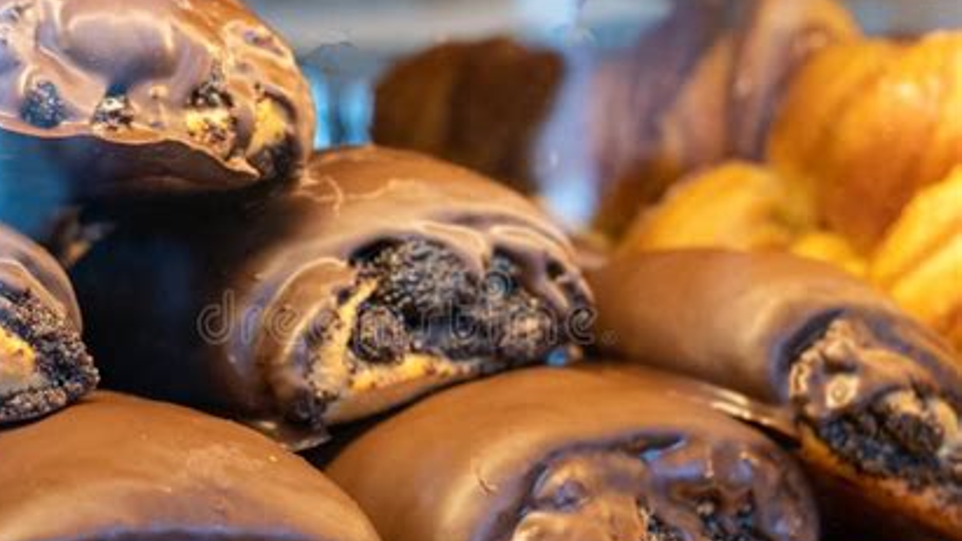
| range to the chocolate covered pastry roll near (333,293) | 43.7 cm. |
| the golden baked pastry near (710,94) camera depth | 61.4 cm. |
